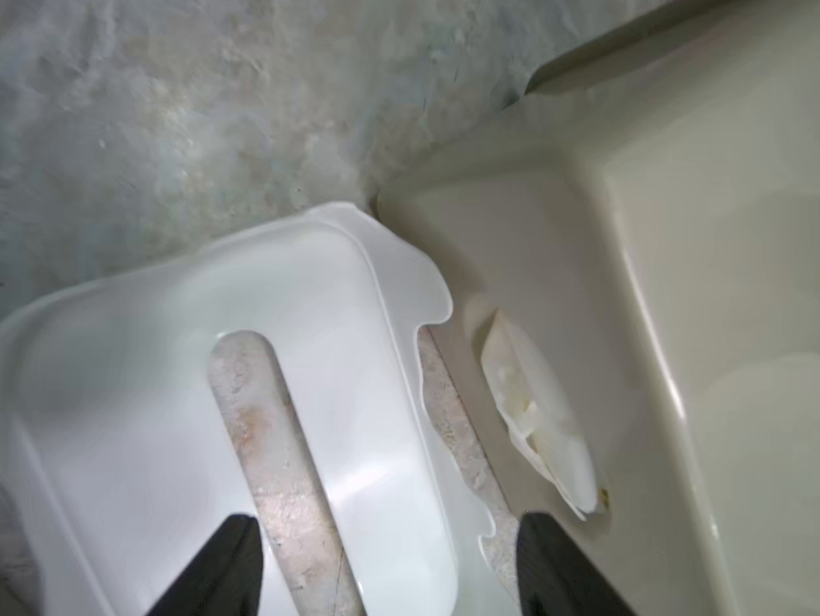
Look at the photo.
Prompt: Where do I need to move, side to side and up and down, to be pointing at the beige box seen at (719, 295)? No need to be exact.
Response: Right 3 in, up 2 in.

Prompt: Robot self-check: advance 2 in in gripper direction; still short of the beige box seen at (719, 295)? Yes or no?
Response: No.

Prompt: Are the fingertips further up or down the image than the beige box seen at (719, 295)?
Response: Down.

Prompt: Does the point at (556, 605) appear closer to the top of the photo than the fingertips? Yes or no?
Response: No.

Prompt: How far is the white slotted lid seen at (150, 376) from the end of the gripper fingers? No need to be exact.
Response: Approximately 4 in.

